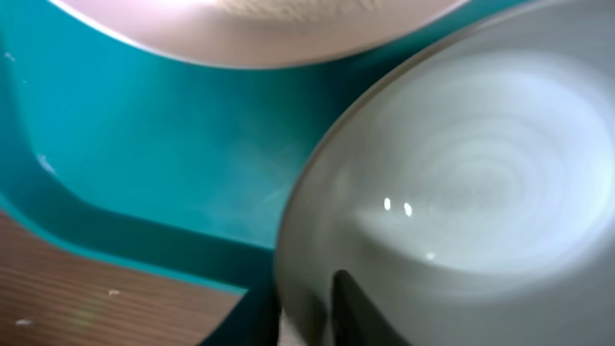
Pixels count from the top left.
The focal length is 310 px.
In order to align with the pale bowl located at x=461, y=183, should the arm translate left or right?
right

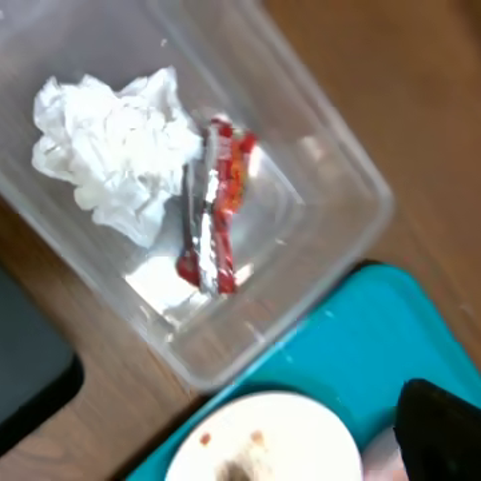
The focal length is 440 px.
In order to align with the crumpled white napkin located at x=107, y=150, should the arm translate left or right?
left

